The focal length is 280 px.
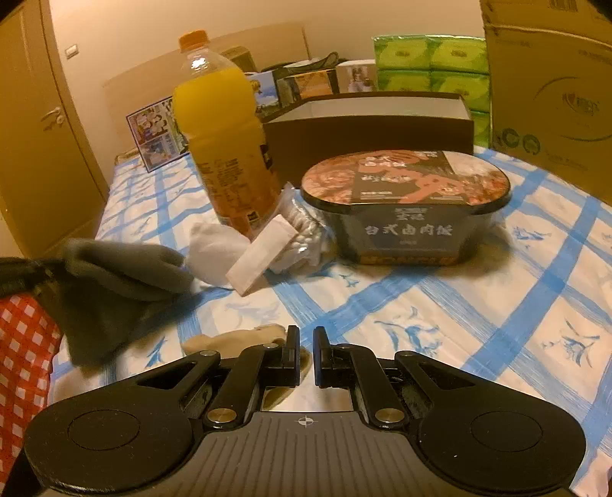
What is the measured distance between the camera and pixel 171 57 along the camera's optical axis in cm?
120.4

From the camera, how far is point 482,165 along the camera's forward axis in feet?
0.802

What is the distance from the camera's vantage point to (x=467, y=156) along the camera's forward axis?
10.50 inches

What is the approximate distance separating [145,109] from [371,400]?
1.009m

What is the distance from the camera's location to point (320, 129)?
0.367 metres

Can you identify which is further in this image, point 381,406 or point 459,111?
point 459,111

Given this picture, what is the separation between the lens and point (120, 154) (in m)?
1.258

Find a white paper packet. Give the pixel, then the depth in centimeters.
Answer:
(264, 252), 28.4 centimeters

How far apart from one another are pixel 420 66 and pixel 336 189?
471mm

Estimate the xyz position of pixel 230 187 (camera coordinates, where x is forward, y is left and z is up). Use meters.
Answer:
(0.284, 0.077, 0.080)

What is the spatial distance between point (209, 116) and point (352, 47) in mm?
1498

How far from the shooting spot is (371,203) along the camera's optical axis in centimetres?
22.0

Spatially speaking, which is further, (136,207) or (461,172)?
(136,207)

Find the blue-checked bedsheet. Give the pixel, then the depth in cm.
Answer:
(478, 306), 21.9 cm

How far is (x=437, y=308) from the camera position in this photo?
0.753ft

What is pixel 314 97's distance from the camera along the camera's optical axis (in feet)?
1.843

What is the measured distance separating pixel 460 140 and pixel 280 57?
5.741ft

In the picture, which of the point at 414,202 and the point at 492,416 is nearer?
the point at 492,416

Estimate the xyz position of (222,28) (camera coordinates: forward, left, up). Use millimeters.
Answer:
(1274, 511, 1469)

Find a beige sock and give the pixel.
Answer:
(245, 338)
